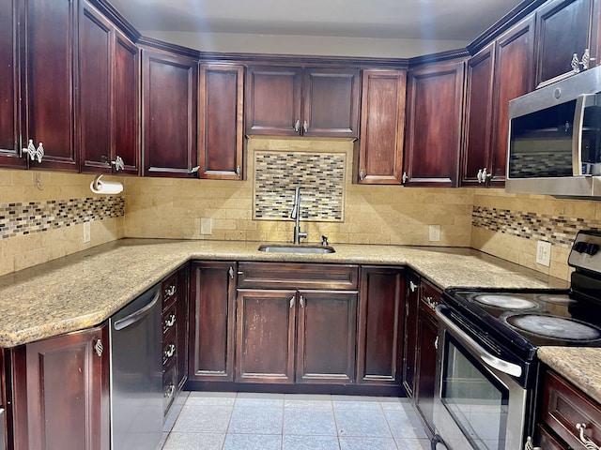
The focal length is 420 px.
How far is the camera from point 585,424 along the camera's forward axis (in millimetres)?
1033

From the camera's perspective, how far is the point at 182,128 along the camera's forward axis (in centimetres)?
275

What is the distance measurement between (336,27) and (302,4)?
0.44m

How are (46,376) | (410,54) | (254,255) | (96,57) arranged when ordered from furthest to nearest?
(410,54) → (254,255) → (96,57) → (46,376)

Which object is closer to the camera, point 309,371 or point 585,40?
point 585,40

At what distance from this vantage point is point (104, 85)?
2129mm

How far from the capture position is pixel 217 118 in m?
2.79

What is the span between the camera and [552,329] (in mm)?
1399

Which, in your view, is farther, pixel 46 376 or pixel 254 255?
pixel 254 255

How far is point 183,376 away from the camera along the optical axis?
2.56 meters

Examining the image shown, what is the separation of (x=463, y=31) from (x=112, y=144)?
243 centimetres

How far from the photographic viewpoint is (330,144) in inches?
122

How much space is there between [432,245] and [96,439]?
2490 mm

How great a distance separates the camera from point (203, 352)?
8.65 feet

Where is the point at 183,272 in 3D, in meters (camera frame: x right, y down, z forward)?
(-0.69, 0.28, 2.48)

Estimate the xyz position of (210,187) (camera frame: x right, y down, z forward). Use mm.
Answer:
(-664, -275, 3125)

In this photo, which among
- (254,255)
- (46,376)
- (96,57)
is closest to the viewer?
(46,376)

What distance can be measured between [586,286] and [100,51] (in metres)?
2.46

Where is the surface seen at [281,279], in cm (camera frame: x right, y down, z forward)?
(-12, 34, 259)

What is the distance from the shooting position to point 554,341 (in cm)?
127

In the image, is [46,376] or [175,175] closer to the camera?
[46,376]

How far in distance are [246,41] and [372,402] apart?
2620 mm

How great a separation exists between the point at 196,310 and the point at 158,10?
6.32 feet
